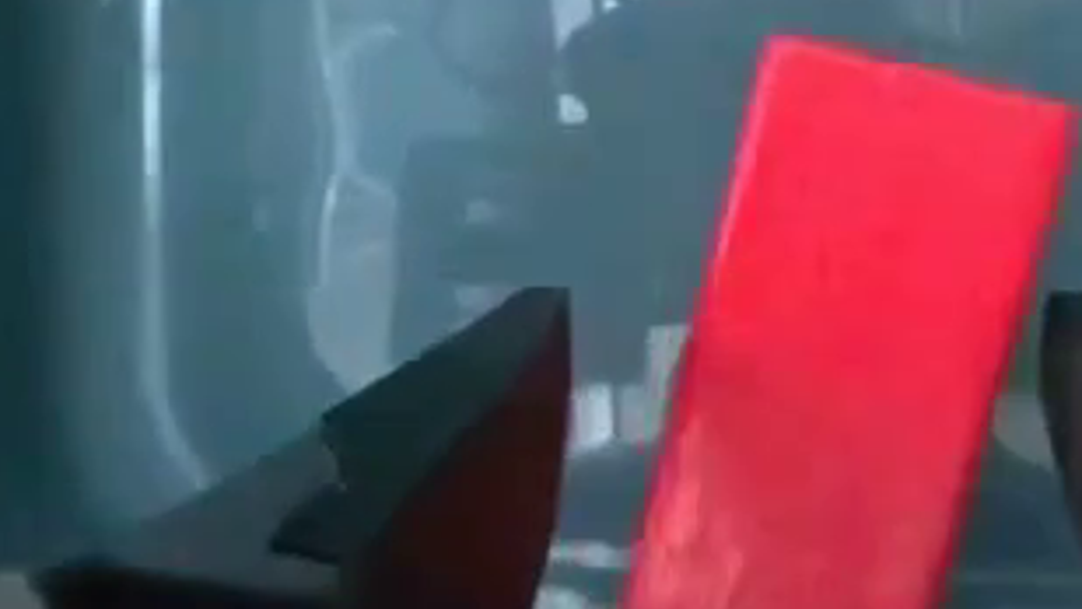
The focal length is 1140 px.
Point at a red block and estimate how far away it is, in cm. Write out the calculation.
Location: (849, 355)
Opposite edges: (689, 332), (994, 412)
Span in the image = √((994 - 689)² + (412 - 332)²) = 315 px
True span ≈ 3.1 cm
Depth = focal length × true span / span in the image = 1140 × 3.1 / 315 = 11.2 cm
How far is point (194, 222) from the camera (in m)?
0.144
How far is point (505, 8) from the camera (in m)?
0.142
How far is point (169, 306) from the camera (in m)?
0.144
